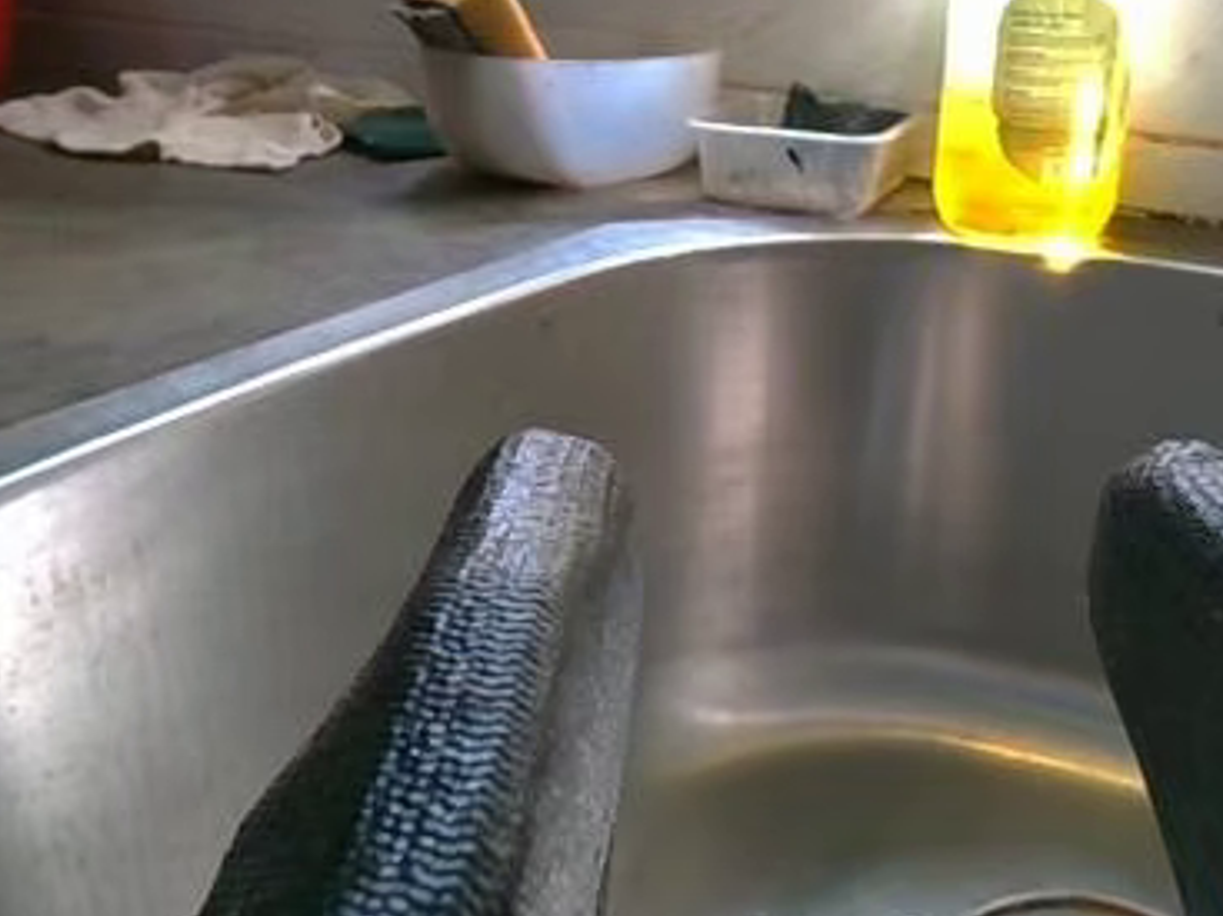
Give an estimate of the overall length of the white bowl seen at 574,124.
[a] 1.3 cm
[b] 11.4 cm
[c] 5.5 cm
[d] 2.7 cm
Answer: b
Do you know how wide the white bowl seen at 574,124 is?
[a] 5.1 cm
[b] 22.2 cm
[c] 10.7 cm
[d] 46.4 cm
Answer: a
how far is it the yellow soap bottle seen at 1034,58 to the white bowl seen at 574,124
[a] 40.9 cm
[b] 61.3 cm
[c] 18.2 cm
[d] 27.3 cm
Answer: c
